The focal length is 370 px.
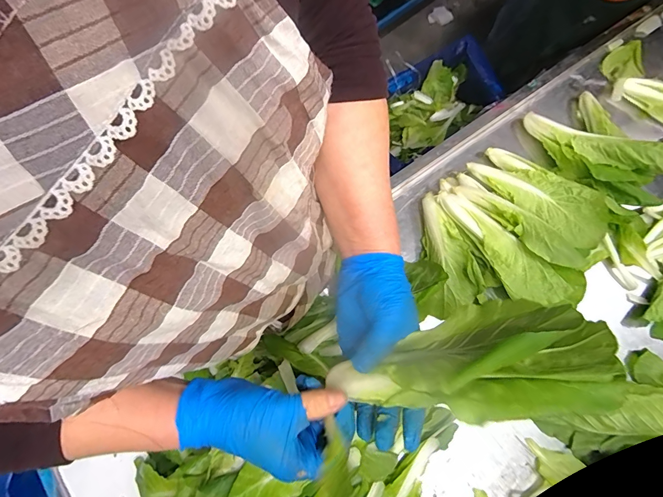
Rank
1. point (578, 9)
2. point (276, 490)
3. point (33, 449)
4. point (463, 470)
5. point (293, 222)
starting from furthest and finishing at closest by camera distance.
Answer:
point (578, 9) > point (463, 470) > point (276, 490) > point (33, 449) > point (293, 222)

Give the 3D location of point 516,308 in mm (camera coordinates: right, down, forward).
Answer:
(155, 50, 308)

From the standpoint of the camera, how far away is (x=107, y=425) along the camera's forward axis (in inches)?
11.61

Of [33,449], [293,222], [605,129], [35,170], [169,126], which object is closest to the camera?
[35,170]

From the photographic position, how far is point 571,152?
549mm

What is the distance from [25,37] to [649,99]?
780mm

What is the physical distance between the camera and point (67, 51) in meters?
0.132

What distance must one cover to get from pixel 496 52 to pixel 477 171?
50.4cm

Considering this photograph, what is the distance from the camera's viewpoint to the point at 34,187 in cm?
14.7

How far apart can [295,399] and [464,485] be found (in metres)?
0.333

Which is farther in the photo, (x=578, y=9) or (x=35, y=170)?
(x=578, y=9)

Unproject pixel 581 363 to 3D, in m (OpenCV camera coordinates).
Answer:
(0.162, 0.074, 0.239)

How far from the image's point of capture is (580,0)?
65.4 centimetres

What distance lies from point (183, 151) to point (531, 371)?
0.258m

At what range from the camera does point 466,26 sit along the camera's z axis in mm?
1706

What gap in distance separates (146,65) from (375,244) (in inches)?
9.19

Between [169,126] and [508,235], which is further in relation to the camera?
[508,235]

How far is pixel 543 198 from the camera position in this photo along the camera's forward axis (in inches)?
20.54

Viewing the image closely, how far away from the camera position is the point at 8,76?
127 mm

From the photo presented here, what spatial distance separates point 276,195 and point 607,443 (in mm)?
532

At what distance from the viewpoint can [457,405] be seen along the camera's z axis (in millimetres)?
260

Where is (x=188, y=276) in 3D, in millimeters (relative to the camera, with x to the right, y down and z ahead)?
(-86, 16, 220)

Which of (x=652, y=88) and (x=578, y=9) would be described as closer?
(x=652, y=88)
